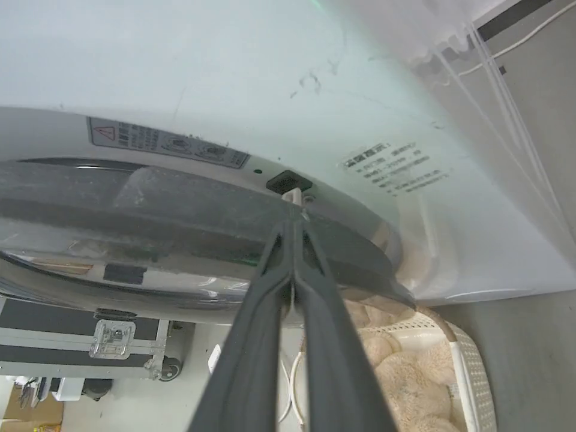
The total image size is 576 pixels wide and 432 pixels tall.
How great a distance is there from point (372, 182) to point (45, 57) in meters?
0.124

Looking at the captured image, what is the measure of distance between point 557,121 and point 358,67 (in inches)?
23.92

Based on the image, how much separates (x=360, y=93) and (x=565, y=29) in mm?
704

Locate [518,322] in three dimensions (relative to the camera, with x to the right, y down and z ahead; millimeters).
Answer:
(360, 167, 453)

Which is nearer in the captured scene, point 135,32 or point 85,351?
point 135,32

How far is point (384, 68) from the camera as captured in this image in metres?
0.080

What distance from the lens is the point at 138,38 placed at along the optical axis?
0.075m

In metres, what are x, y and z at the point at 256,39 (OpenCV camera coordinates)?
(-0.008, -0.045, 0.074)

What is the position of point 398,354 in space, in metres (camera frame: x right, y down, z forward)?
(0.189, 0.238, 0.508)

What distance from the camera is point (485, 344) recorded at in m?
0.476

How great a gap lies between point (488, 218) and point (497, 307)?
423mm

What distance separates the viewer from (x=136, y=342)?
3.473ft

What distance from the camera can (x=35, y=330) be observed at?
35.38 inches

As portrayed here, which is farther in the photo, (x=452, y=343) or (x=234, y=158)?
(x=452, y=343)

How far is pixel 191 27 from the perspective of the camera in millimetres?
71

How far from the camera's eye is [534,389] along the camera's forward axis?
0.416m

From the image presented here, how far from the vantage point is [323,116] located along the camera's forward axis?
3.85 inches

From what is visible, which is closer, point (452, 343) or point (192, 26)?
point (192, 26)

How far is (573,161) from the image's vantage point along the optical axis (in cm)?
45.3

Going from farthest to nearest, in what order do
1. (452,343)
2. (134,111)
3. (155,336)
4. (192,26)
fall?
1. (155,336)
2. (452,343)
3. (134,111)
4. (192,26)

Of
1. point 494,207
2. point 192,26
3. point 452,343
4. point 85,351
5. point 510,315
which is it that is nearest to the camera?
point 192,26

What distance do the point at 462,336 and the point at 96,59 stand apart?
0.493 metres

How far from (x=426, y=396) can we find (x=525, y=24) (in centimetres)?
70.8
